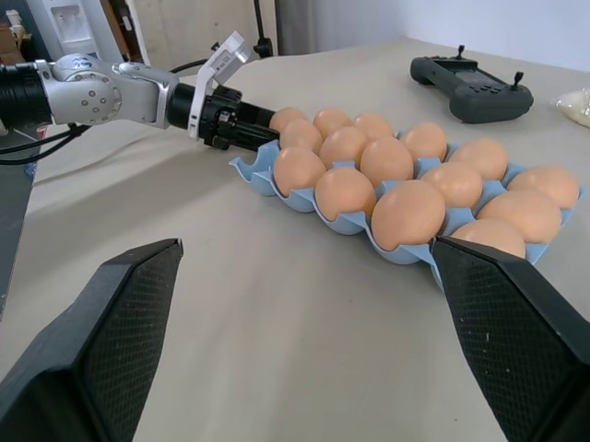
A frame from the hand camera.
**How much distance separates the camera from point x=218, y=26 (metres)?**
I'd say 1.119 m.

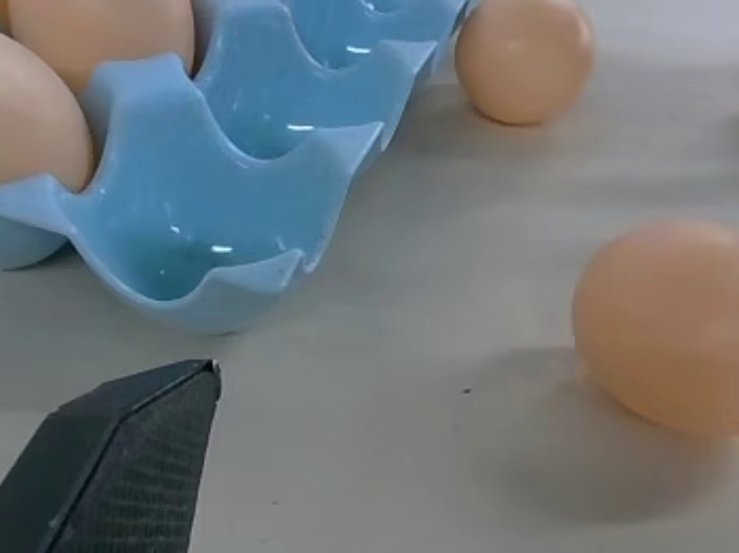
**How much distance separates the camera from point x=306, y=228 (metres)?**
I'd say 0.168 m.

